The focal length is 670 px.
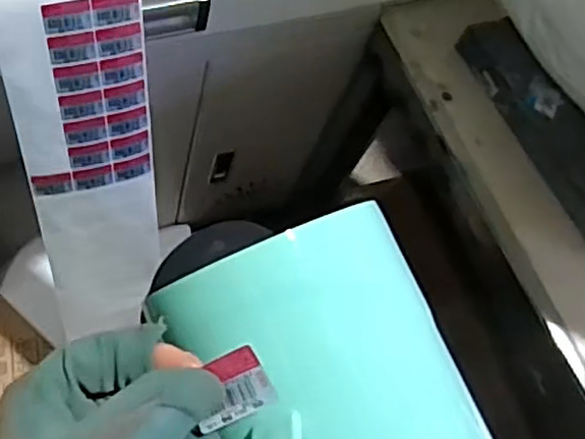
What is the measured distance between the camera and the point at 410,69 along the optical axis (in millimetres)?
614

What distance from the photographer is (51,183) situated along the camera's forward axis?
0.548m

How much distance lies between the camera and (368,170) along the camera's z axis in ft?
4.154

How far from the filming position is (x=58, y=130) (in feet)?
1.658

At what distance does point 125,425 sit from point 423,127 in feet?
1.420

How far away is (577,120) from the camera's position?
1.883 ft

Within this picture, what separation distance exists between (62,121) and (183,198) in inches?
14.45

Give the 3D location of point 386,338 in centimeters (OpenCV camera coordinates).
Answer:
(4.1, 5.4, 35.0)

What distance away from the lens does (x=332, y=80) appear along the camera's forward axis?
71.8 centimetres

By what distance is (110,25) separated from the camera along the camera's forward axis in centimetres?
45.8

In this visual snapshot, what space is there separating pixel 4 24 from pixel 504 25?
0.416 metres

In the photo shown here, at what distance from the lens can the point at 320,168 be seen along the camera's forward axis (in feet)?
2.878

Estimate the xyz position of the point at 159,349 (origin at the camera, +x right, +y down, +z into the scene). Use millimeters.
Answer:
(-59, 55, 296)

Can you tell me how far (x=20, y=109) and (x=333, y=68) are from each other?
0.340 meters

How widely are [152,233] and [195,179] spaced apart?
20.7 cm

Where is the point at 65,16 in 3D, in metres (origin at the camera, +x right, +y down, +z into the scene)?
(-0.160, -0.142, 0.438)

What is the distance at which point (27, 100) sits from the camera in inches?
18.70
